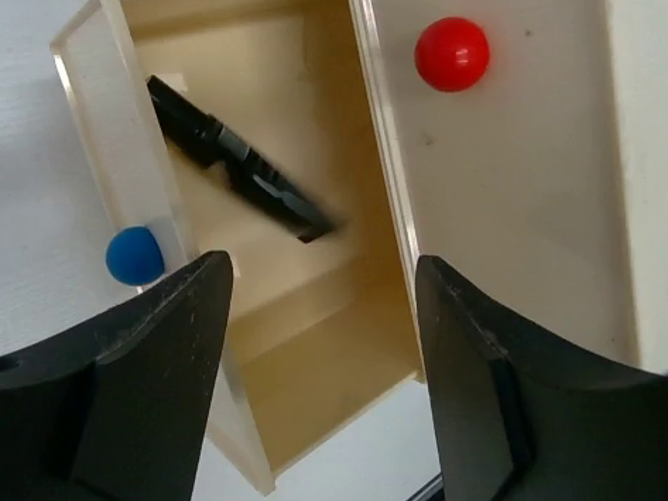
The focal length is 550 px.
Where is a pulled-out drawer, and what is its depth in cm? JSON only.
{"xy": [307, 319], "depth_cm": 24.2}
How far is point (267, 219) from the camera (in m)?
0.224
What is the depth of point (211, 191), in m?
0.206
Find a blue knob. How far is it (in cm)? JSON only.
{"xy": [134, 254], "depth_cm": 16.5}
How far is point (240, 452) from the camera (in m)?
0.172
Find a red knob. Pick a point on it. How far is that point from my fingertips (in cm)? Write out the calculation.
Where the fingertips would meet: pixel (322, 263), depth ≈ 14.9 cm
Red knob: pixel (451, 54), depth ≈ 13.9 cm
Ahead = object depth - fingertip depth = 13.9 - 14.9 = -1.0 cm
Right of the fingertips ≈ 3.3 cm
Down from the fingertips ≈ -5.4 cm
Total distance = sqrt(ahead^2 + right^2 + down^2) = sqrt((-1.0)^2 + 3.3^2 + (-5.4)^2) = 6.4 cm
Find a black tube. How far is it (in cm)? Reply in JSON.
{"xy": [236, 157], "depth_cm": 18.4}
